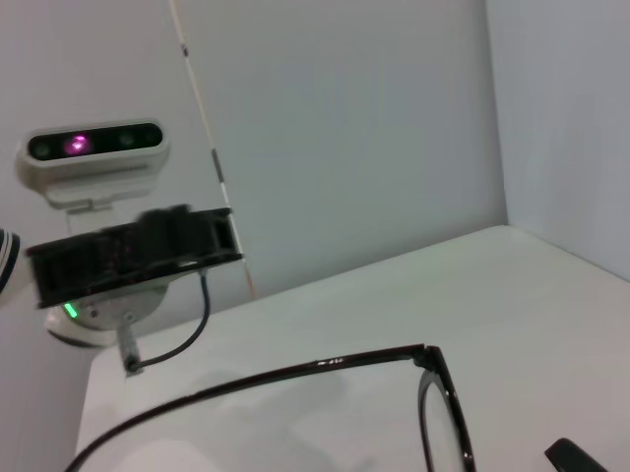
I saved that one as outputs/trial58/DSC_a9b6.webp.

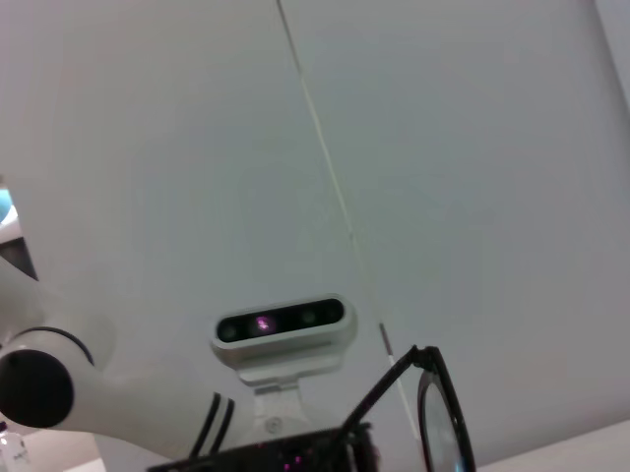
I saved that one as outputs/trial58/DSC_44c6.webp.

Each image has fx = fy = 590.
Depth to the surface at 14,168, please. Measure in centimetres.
78.2 cm
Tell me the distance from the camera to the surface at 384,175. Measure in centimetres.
81.7 cm
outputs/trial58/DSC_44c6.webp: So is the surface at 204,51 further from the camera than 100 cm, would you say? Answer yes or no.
no
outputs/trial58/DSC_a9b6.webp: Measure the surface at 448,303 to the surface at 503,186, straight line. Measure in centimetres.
29.2 cm
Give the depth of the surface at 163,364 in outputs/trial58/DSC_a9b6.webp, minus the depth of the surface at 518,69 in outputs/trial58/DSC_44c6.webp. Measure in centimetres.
-12.9 cm
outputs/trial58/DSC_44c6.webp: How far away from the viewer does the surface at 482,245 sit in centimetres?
82.4 cm
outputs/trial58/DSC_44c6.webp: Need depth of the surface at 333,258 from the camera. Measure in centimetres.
81.3 cm
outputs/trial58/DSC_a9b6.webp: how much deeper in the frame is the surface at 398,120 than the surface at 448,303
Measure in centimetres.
14.9 cm
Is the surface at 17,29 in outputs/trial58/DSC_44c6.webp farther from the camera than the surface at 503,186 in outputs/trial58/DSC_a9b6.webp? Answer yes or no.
no
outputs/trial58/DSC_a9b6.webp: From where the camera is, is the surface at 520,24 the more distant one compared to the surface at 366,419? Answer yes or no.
yes
